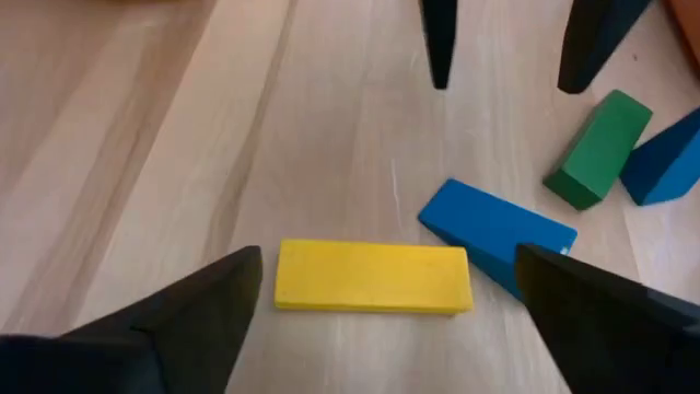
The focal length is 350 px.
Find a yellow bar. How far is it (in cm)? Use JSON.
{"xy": [361, 277], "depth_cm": 13.4}
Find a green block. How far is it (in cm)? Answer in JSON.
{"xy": [584, 175], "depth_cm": 16.8}
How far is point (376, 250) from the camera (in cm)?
13.9
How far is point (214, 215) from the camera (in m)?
0.153
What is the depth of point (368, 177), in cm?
17.0
